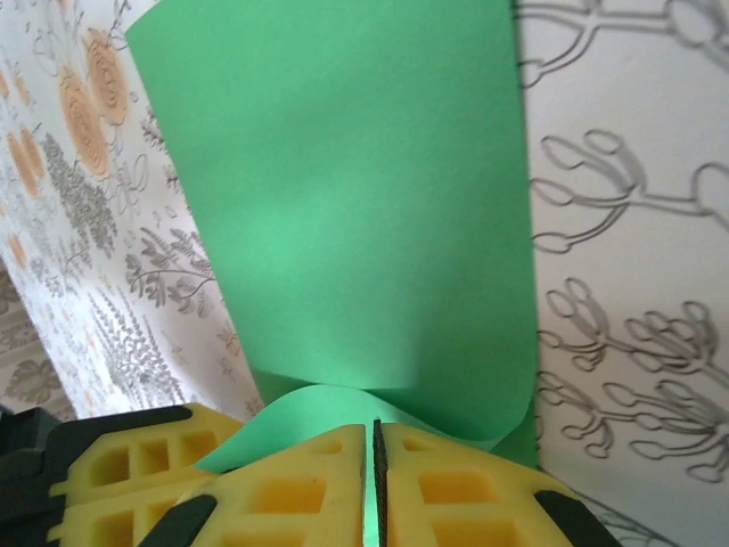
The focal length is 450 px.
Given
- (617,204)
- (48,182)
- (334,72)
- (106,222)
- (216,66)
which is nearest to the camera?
(617,204)

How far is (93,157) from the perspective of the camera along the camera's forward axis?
18.4cm

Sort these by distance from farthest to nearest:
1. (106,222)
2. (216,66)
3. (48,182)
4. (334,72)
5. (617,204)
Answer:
(48,182), (106,222), (216,66), (334,72), (617,204)

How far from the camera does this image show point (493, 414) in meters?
0.079

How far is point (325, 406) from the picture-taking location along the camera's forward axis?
11.5 cm

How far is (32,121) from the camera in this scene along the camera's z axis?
8.99 inches

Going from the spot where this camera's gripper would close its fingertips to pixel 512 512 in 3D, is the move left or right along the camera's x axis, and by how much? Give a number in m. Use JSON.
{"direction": "right", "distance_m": 0.018}

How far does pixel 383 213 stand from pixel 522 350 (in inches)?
1.32

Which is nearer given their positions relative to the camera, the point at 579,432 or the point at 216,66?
the point at 579,432

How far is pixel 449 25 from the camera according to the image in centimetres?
6.2

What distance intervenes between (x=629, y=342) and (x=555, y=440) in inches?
0.95

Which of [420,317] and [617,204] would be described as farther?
[420,317]

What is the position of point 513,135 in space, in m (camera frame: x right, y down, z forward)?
(0.020, -0.019, 0.062)

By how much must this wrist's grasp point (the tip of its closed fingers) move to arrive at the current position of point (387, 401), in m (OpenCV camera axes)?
(0.003, -0.007, 0.006)

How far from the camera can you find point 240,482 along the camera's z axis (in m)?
0.066

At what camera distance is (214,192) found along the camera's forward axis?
121 millimetres

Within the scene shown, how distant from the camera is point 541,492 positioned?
6.2 cm

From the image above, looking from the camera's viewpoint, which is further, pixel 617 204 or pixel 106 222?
pixel 106 222

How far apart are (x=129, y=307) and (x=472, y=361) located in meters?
0.204

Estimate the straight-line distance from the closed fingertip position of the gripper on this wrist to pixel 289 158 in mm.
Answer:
62

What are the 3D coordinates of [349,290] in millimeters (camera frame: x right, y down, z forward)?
(-4, 4, 96)

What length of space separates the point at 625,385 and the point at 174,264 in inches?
5.85

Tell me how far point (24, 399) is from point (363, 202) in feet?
2.530

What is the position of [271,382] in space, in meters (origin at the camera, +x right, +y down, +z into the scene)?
(-0.030, 0.034, 0.139)

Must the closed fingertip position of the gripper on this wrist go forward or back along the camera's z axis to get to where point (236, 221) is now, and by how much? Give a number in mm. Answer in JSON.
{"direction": "forward", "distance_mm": 25}

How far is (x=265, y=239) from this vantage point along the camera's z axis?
0.111 m

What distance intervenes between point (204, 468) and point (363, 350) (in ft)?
0.220
